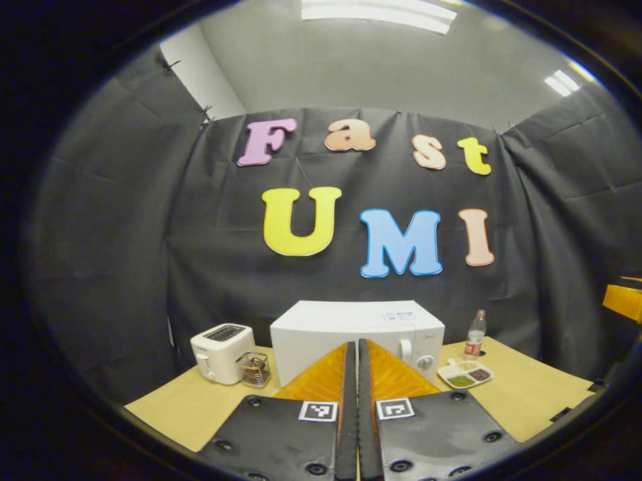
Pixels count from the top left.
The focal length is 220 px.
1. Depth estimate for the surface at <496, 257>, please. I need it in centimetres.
About 78.2 cm
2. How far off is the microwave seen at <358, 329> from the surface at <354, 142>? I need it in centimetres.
About 95.8 cm
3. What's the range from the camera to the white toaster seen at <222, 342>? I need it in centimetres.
About 52.2 cm
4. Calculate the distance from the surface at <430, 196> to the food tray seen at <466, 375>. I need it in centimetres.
About 86.7 cm
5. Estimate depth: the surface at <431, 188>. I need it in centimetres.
About 88.9 cm
